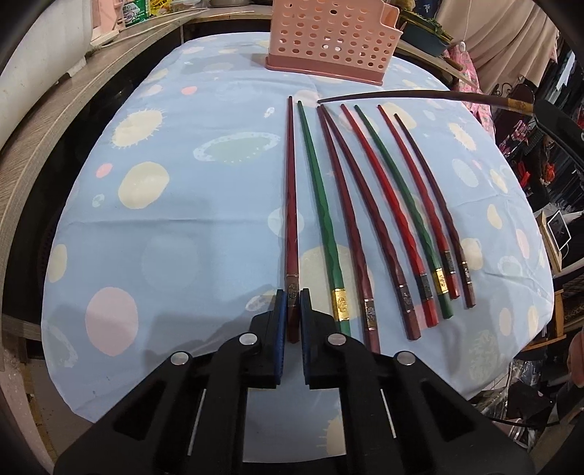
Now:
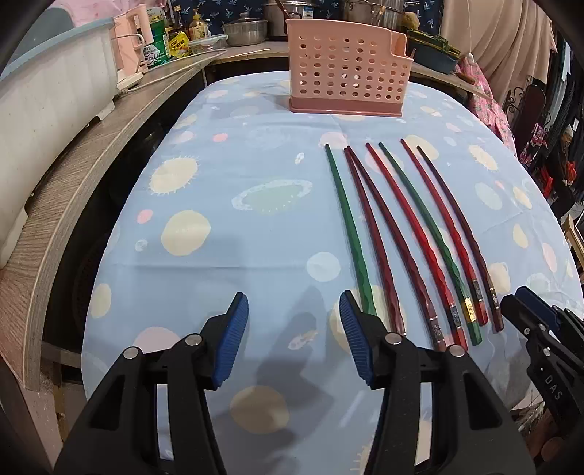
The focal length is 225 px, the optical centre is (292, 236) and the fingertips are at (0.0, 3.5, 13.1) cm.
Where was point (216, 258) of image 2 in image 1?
[172, 210]
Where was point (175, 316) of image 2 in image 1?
[128, 274]
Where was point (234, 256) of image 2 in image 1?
[191, 208]
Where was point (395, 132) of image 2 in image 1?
[373, 98]
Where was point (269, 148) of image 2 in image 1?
[239, 101]
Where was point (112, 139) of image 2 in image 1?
[78, 92]
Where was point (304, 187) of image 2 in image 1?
[272, 141]
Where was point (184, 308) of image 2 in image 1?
[138, 265]
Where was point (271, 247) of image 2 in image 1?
[231, 199]
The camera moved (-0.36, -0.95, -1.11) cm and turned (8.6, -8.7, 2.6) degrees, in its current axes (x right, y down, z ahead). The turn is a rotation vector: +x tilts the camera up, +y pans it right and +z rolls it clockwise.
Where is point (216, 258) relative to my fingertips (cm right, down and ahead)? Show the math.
In image 1: (172, 210)
Lens distortion: too large to triangulate
Estimated depth ≈ 16.7 cm
Right of the camera ≈ -5.9 cm
Down from the camera ≈ 1.7 cm
From the fingertips = (right, down, depth) - fingertips = (-5.9, 1.7, 16.7) - (0.0, 3.5, 13.1) = (-5.9, -1.8, 3.6) cm
Between the fingers? no
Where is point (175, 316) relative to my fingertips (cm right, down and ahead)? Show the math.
In image 1: (128, 274)
Lens distortion: too large to triangulate
Estimated depth ≈ 14.0 cm
Right of the camera ≈ -8.5 cm
Down from the camera ≈ 5.8 cm
From the fingertips = (right, down, depth) - fingertips = (-8.5, 5.8, 14.0) - (0.0, 3.5, 13.1) = (-8.5, 2.3, 0.9) cm
Between the fingers? no
